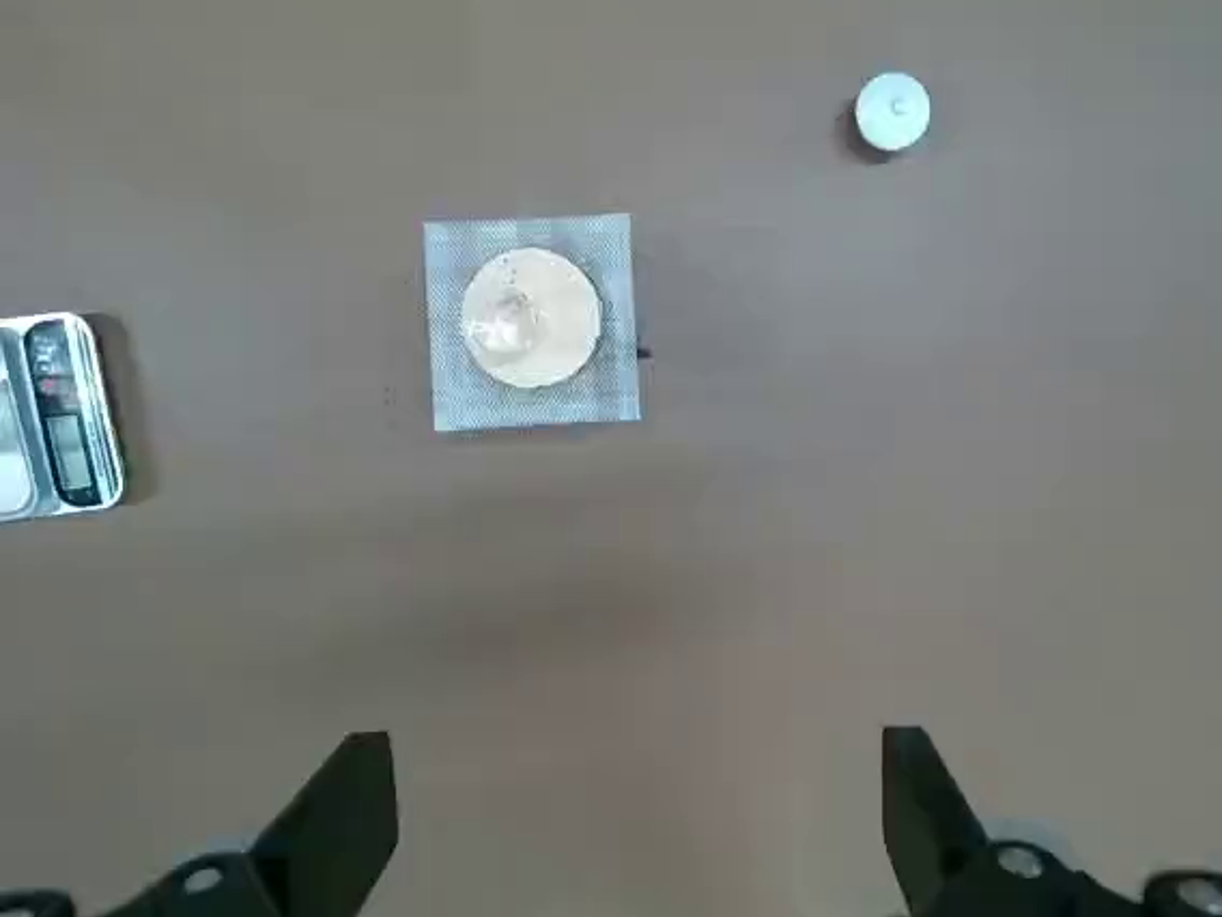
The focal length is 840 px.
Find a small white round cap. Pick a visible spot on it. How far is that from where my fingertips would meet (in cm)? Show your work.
Where the fingertips would meet: at (645, 734), depth ≈ 15.6 cm
Small white round cap: at (891, 110), depth ≈ 57.4 cm
Forward = object depth - fingertip depth = 57.4 - 15.6 = 41.8 cm
Right of the fingertips ≈ 14.7 cm
Down from the fingertips ≈ -28.4 cm
Distance = √(forward² + right² + down²) = √(41.8² + 14.7² + (-28.4)²) = 52.6 cm
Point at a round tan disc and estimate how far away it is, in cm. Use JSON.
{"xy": [528, 323], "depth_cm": 49.8}
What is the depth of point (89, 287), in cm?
62.5
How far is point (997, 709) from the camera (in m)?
0.659
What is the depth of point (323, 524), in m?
0.645
